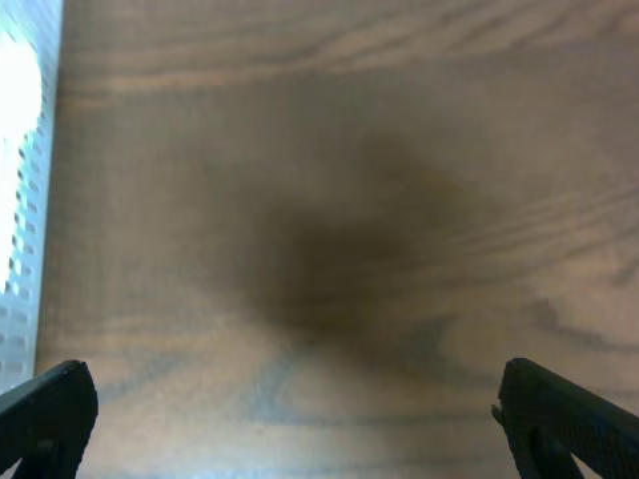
From the lens, point x=381, y=197 is about 278 mm away.
Point x=5, y=366 lies at a distance from point x=623, y=418 of about 254 mm.
As the crow flies, point x=140, y=41 to point x=561, y=123 is 304 mm.
Of point x=5, y=366 and point x=140, y=41, the more remote from the camera is point x=140, y=41.
Seen from the camera, point x=561, y=123 lies further off than point x=321, y=431 by about 67 mm.
